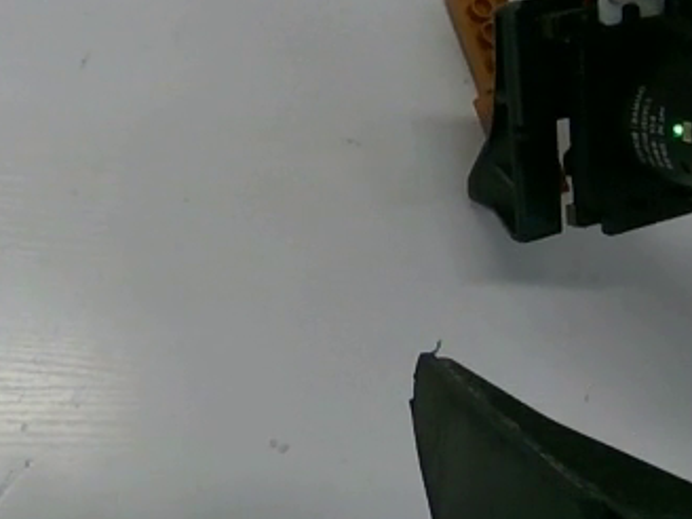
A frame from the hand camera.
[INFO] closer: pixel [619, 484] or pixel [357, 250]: pixel [619, 484]
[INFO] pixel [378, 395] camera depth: 408 mm
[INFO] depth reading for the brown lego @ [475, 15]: 466 mm
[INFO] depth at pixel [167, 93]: 410 mm
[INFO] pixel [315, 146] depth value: 429 mm
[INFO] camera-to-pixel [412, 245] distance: 433 mm
